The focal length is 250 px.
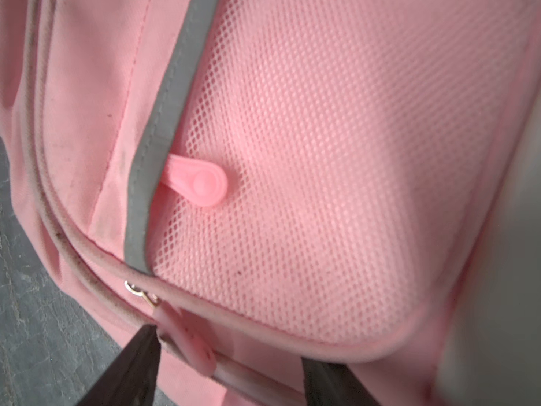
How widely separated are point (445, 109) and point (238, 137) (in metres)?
0.056

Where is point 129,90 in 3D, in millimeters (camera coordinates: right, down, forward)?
(-51, -38, 81)

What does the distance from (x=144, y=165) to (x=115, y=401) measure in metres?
0.059

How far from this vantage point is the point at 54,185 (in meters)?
0.082

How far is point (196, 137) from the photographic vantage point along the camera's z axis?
0.242 feet

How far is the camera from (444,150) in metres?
0.075

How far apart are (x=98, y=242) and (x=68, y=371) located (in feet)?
0.548

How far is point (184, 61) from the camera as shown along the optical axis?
7.2 centimetres

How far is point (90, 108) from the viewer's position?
3.25 inches

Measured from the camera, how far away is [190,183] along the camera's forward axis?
72mm

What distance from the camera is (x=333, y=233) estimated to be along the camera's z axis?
0.242ft

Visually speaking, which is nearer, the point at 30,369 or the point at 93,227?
the point at 93,227

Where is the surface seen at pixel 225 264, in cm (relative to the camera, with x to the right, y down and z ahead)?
(-1.4, 1.7, 7.4)

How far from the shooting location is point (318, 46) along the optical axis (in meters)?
0.074

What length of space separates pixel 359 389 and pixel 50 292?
220mm

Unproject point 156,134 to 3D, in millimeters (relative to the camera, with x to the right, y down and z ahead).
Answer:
(-36, -20, 72)

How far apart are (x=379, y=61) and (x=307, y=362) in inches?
3.53

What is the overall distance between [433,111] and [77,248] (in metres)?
0.120

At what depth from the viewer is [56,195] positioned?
81mm

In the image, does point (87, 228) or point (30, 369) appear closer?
point (87, 228)
